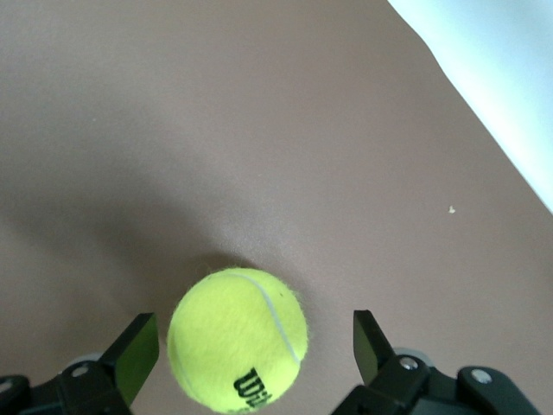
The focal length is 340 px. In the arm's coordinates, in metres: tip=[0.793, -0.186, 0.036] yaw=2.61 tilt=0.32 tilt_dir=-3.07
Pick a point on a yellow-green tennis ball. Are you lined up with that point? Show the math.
Yellow-green tennis ball: at (238, 338)
Spot straight below the gripper: (256, 330)
Gap right in the image ≈ -0.014 m
Gap up in the image ≈ 0.007 m, after correcting for the viewing angle (in raw pixels, the point is below the landing spot)
Image right, in the arm's axes = (cos(yaw), sin(yaw)) = (cos(2.61), sin(2.61)) = (-0.862, 0.507)
Image up, in the arm's axes = (-sin(yaw), cos(yaw)) = (-0.507, -0.862)
Move = gap right × image right + gap up × image up = -0.014 × (-0.862, 0.507) + 0.007 × (-0.507, -0.862) = (0.009, -0.013) m
Target = tip + move = (0.793, -0.186) + (0.009, -0.013) = (0.802, -0.199) m
Distance to move = √(0.009² + (-0.013)²) = 0.016 m
Lined up (within 0.02 m)? 0.016 < 0.02, so yes
